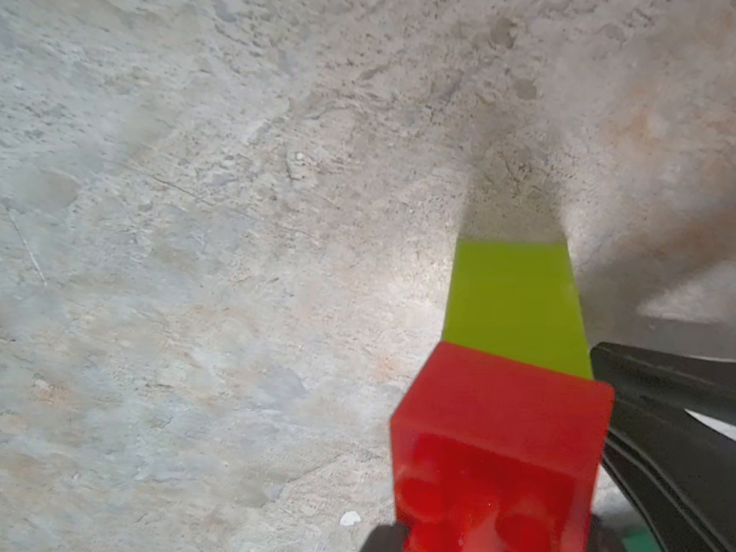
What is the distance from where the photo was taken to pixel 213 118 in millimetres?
148

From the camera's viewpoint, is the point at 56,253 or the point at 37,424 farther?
the point at 37,424

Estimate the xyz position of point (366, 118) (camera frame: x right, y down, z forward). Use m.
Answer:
(0.000, -0.037, 0.137)

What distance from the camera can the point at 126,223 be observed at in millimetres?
171

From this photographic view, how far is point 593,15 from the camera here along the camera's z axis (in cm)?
11.1

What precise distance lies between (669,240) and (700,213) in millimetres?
11

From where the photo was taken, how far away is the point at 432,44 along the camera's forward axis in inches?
4.87

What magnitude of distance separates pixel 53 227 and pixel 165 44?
0.065m

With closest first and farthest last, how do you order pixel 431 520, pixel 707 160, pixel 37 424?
1. pixel 431 520
2. pixel 707 160
3. pixel 37 424

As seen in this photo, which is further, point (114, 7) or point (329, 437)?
point (329, 437)

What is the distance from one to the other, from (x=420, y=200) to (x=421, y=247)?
0.013 meters

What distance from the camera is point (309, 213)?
0.510 feet

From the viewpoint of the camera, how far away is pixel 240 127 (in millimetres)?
147

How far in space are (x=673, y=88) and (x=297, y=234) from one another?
0.105 meters

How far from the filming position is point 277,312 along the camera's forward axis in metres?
0.175

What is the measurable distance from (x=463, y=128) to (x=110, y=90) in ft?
0.285

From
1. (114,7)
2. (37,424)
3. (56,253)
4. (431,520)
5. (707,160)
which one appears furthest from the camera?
(37,424)

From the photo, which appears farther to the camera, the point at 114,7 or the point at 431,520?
the point at 114,7

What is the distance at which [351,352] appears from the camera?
0.177m

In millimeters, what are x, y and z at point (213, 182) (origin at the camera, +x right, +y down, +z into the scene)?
(-39, -24, 158)

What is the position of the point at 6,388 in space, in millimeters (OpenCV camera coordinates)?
(-115, 33, 218)

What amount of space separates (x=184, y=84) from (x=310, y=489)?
138 millimetres

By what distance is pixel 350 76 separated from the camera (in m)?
0.133
